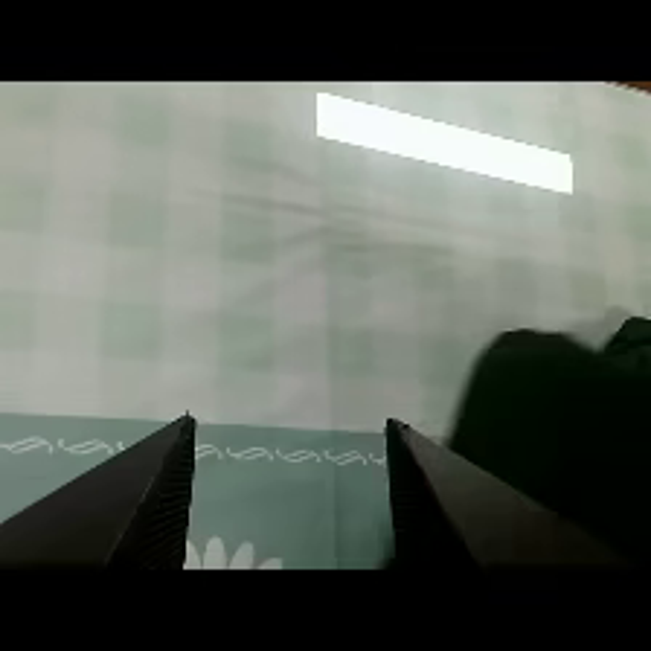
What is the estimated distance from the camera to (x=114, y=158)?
0.477 m

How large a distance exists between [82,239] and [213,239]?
0.087 meters

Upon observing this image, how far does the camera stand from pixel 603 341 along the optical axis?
23.19 inches

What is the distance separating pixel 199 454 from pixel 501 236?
1.024ft

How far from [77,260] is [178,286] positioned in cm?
6.7

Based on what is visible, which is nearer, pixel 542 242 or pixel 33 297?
pixel 33 297

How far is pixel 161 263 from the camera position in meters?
0.468

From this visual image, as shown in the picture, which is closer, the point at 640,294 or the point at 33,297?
the point at 33,297

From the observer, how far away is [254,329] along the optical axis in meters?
0.478

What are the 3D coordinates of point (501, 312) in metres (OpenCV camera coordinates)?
(0.158, -0.020, 0.558)

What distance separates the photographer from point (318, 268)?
510mm

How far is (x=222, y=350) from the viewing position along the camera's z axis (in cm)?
46.6

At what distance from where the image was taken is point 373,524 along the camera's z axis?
47.0 cm

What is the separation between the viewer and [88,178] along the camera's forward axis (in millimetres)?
466

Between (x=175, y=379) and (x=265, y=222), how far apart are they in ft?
0.444

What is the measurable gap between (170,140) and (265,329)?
0.497ft

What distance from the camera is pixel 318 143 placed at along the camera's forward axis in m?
0.540

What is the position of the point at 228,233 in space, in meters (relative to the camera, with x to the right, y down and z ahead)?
(-0.053, -0.073, 0.492)

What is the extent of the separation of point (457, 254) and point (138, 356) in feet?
0.877

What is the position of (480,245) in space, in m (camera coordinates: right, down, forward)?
(0.145, -0.075, 0.570)
